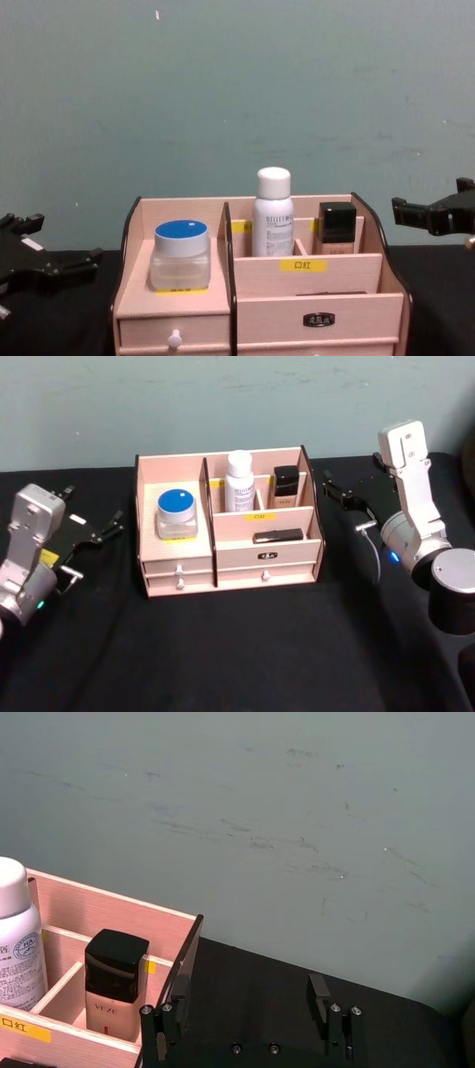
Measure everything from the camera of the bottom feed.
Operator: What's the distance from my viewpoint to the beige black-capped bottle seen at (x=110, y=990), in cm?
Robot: I'd estimate 20.6 centimeters.
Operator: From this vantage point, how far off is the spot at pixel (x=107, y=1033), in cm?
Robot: 22.5 centimeters from the camera.
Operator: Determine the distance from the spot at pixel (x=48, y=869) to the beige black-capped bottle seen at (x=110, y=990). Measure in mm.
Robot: Roughly 361 millimeters in a straight line.
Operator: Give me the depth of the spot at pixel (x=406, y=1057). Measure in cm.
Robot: Its depth is about 35.4 centimeters.
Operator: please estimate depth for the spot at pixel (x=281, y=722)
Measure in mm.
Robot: That's 325 millimeters.
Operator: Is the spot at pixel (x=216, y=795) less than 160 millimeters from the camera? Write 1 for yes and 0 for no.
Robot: 0
